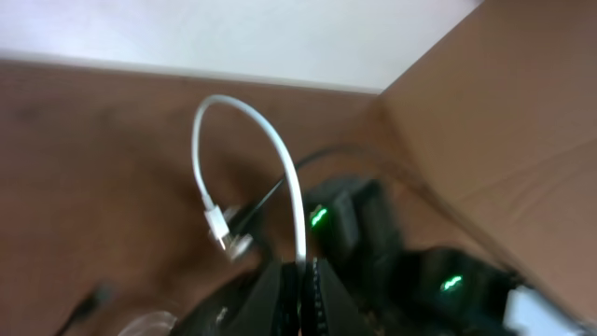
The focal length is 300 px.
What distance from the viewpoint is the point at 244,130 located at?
616mm

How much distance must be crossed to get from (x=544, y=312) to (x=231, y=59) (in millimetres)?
598

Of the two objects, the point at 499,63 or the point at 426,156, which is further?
the point at 426,156

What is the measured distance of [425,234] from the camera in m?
0.776

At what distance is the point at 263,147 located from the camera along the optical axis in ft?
2.034

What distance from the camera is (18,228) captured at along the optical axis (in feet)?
1.150

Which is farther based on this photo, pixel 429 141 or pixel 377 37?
pixel 429 141

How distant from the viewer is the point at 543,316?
199mm

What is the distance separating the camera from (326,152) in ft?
2.367

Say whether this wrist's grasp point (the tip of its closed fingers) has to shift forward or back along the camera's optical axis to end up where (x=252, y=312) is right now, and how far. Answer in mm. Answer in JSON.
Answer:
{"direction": "back", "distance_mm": 33}

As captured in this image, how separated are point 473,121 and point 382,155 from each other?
0.250 meters

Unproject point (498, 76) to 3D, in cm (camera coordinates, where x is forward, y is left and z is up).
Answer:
(74.6, -49.2, 22.9)

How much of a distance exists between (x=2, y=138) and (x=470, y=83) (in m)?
0.945

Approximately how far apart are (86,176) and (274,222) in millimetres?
295

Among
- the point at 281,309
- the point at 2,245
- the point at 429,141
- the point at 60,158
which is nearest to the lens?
the point at 281,309

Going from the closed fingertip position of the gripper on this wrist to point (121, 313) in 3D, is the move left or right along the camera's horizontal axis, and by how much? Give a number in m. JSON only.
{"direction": "left", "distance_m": 0.216}

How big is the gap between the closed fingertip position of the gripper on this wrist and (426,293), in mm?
157

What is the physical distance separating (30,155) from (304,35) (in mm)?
507

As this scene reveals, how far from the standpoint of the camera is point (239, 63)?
24.86 inches

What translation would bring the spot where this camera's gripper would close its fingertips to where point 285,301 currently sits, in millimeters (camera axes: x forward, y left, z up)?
(-18, 3, 0)

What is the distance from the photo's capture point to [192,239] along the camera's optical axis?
17.83 inches

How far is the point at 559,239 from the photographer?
27.09 inches

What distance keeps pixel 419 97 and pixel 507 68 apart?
0.765 ft

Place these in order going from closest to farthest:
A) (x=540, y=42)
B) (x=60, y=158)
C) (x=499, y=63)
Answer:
(x=60, y=158)
(x=540, y=42)
(x=499, y=63)

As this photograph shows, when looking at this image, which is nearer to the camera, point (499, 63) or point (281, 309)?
point (281, 309)

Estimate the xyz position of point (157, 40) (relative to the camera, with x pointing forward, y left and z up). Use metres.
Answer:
(0.503, 0.240, 0.214)

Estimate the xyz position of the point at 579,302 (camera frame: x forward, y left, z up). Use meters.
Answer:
(0.668, -0.620, -0.299)
